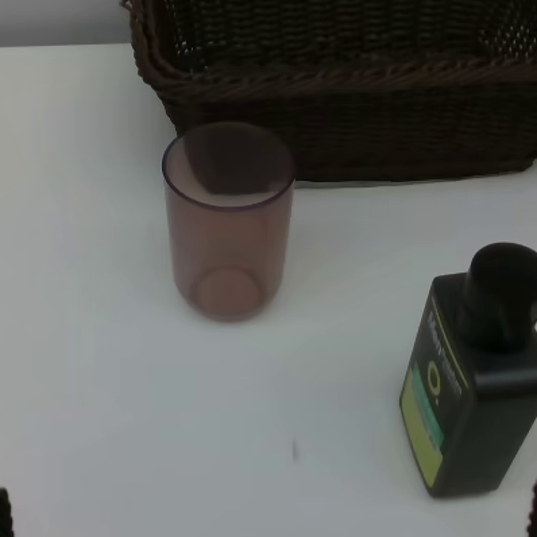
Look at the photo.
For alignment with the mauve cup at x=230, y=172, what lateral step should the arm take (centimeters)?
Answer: left: 1.0 cm
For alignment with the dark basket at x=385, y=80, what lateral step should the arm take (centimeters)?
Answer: right: 7.6 cm
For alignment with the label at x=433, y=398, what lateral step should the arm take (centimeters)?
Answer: right: 8.4 cm
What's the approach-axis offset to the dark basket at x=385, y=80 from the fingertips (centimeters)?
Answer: about 37.3 cm
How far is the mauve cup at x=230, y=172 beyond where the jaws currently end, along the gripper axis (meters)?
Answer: about 0.329 m
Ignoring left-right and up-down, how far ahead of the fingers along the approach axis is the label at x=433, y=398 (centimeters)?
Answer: about 22.8 cm
